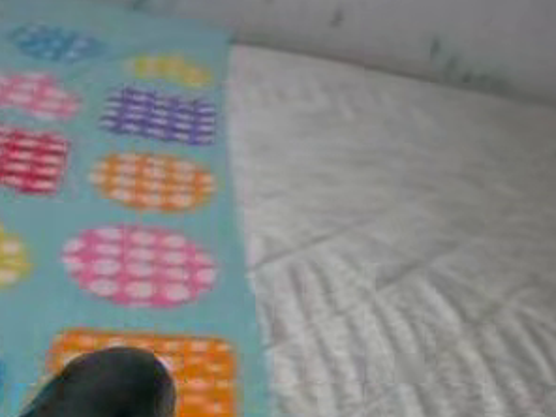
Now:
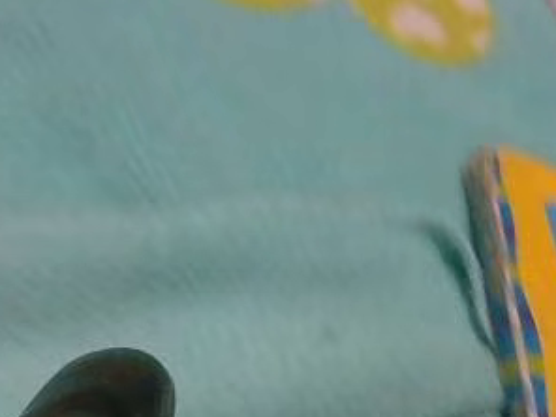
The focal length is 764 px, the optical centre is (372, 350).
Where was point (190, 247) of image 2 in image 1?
out of view
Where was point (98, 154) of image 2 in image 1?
out of view
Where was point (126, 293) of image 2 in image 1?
out of view
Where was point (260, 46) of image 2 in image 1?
out of view
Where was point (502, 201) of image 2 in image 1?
out of view
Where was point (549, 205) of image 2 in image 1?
out of view
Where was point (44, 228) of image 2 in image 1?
out of view
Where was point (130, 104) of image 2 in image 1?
out of view
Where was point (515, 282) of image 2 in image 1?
out of view
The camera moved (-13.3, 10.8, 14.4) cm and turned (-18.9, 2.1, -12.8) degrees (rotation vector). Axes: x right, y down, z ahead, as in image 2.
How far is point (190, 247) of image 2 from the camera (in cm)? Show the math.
Same point in image 1: out of view, so can't triangulate
Depth: about 15.9 cm
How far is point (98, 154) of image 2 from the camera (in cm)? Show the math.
Same point in image 1: out of view, so can't triangulate
Depth: about 16.8 cm
